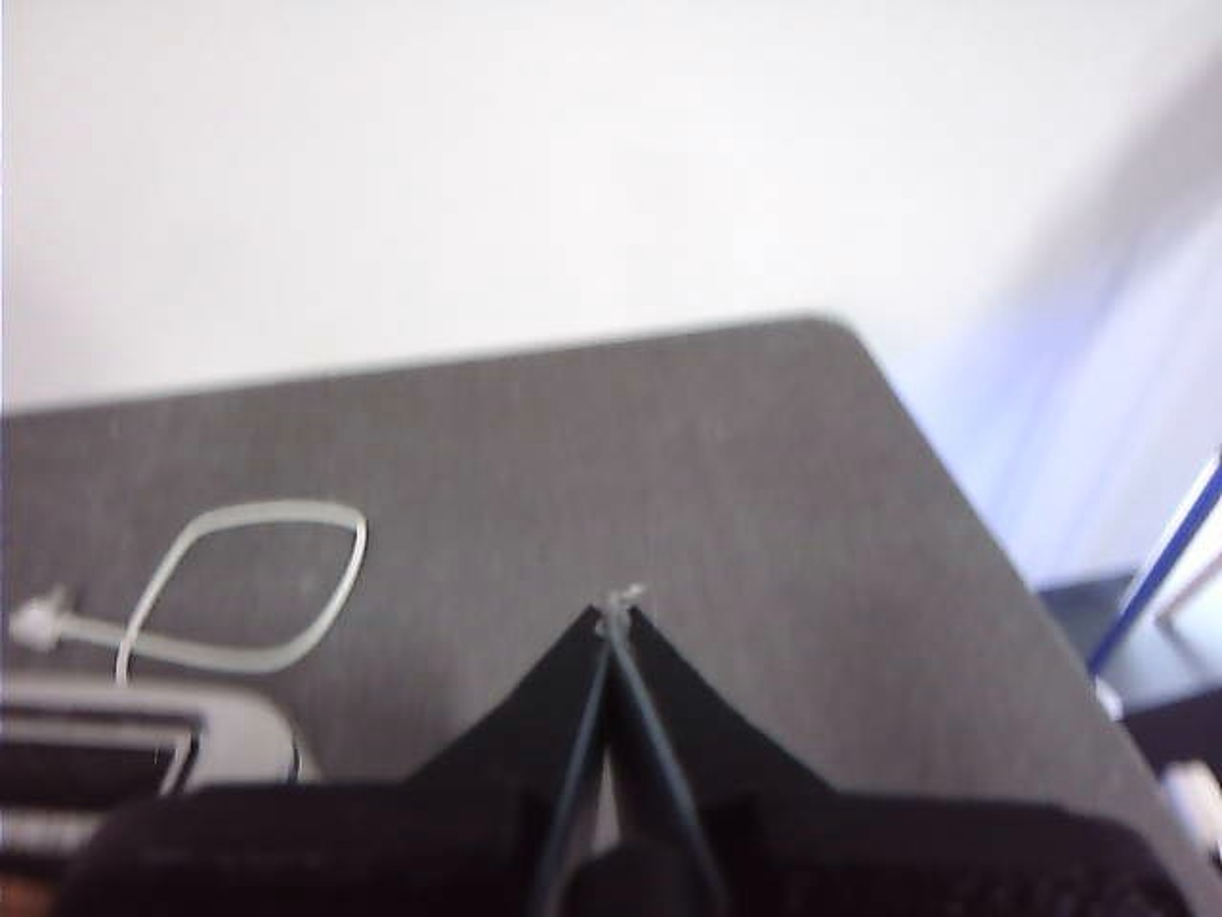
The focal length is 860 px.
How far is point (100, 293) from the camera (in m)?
0.764
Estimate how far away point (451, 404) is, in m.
0.836
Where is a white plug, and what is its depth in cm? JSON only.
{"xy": [35, 625], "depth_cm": 64.3}
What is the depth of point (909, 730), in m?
0.598
